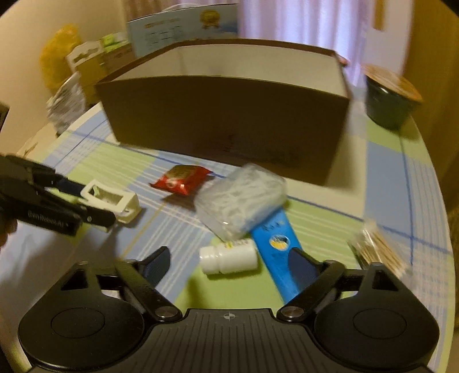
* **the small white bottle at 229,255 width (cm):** 3
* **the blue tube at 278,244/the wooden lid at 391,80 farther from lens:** wooden lid
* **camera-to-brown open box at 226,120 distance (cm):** 22
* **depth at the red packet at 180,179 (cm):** 22
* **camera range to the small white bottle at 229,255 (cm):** 17
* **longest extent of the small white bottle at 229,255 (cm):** 5
